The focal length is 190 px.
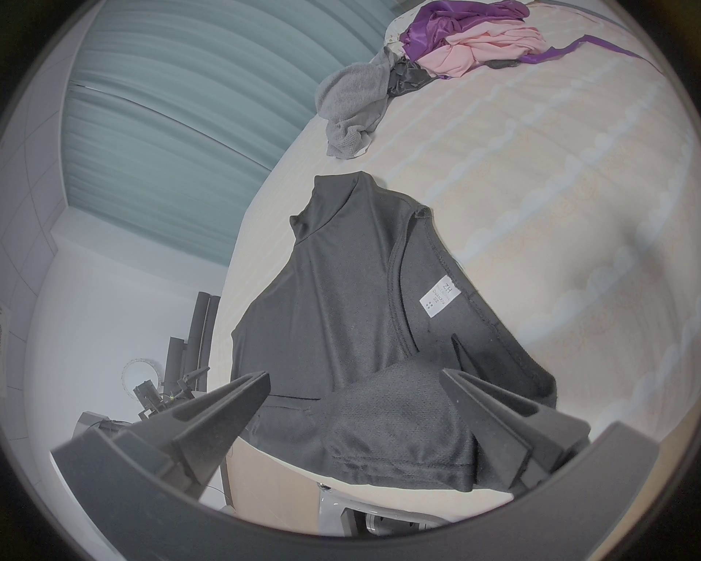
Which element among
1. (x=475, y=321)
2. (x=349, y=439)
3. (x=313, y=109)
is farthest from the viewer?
(x=313, y=109)

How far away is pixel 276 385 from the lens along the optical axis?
273mm

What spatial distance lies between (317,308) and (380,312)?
0.101m

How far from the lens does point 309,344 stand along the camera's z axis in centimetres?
23.9

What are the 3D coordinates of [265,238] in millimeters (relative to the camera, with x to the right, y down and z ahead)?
(-272, -135, 571)

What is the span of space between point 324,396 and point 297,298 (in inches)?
6.26

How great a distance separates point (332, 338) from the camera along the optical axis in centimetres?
20.7

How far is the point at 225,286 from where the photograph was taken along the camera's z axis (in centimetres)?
95.8

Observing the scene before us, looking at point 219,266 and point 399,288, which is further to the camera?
point 219,266

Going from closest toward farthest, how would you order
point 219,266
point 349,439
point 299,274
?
point 349,439, point 299,274, point 219,266

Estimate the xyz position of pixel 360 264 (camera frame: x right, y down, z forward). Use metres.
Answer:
(0.013, -0.018, 0.215)

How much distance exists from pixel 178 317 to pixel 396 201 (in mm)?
2672

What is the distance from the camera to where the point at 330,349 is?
205 mm

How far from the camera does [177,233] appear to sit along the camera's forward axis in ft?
5.629

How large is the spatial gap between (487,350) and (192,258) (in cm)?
295.7

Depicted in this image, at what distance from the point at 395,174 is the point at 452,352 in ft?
0.719

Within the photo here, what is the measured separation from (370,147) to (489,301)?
31.5 centimetres

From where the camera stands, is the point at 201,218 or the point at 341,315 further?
the point at 201,218

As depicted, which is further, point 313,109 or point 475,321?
point 313,109

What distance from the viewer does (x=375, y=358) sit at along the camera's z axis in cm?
16.5

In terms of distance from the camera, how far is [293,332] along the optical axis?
277mm

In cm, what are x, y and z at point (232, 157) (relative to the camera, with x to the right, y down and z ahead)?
(-97.7, -101.8, 124.1)

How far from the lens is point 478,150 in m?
0.146
